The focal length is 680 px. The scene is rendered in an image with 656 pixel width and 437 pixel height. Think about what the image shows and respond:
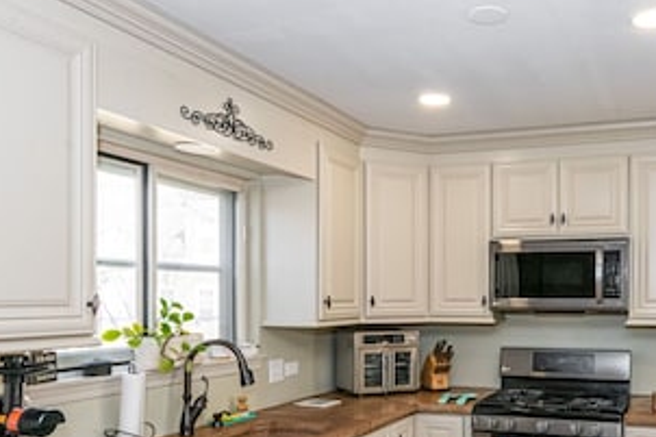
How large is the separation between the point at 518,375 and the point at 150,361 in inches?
79.9

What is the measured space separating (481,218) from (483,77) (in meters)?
1.11

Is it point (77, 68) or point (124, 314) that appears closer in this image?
point (77, 68)

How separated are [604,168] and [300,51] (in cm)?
176

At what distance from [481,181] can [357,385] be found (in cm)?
136

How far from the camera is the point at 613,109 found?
3.22 m

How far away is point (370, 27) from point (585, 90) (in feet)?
3.62

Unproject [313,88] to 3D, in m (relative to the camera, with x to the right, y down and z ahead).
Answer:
(-0.04, -0.57, 3.21)

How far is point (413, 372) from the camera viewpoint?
3934 millimetres

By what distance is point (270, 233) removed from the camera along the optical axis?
360 cm

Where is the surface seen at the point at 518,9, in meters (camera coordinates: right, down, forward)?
(0.62, -0.67, 2.22)

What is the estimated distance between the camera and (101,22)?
2.37 meters

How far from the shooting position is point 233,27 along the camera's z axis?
2553 millimetres

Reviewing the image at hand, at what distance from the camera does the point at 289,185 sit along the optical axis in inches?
140

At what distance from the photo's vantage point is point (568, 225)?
140 inches

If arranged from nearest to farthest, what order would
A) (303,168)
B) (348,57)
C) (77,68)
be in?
(77,68) < (348,57) < (303,168)

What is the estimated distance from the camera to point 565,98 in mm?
3105

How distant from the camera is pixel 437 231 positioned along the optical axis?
3.93 m

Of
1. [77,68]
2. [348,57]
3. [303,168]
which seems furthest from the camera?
[303,168]

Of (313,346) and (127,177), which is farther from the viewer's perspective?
(313,346)

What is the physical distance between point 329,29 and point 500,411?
1943mm

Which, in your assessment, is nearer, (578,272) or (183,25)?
(183,25)

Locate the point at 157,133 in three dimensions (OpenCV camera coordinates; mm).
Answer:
(-568, -281, 2629)
